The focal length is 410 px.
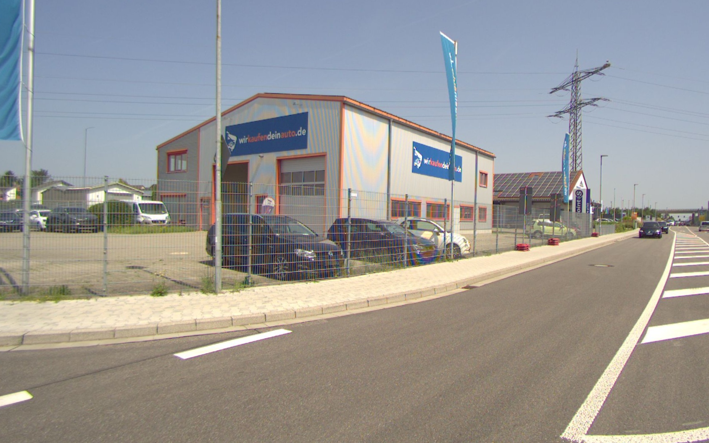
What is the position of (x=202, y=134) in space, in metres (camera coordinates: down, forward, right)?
(-6.10, 30.57, -11.04)

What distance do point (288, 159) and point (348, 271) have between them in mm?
15397

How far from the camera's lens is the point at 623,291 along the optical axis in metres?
8.61

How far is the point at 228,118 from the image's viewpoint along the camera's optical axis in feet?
93.5

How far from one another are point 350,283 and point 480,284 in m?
3.30

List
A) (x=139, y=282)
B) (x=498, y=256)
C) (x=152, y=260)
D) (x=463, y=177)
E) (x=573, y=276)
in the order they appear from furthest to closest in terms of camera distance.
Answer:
(x=463, y=177) > (x=498, y=256) > (x=152, y=260) > (x=573, y=276) > (x=139, y=282)

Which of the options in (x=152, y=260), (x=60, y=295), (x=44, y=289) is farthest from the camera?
(x=152, y=260)

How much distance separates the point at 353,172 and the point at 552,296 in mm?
16240

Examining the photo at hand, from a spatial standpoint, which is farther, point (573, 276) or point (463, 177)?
point (463, 177)

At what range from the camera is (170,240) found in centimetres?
2022

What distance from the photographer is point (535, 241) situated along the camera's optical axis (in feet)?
75.0

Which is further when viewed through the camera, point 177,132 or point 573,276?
point 177,132

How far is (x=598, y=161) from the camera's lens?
39.1m

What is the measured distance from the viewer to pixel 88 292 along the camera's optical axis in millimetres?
8010

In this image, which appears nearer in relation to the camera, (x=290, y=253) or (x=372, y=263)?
(x=290, y=253)

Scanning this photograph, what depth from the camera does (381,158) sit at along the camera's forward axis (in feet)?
83.6

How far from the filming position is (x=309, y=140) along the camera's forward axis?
2374 cm

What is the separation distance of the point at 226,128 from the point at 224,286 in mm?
22681

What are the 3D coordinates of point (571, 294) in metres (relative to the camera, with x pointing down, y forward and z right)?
(1.44, 8.28, 4.44)

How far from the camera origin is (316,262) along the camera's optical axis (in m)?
9.59

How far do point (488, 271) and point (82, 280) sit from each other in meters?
9.87

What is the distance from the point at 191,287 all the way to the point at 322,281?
2586mm

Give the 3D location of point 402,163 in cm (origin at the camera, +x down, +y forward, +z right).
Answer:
(-370, 2731, 321)
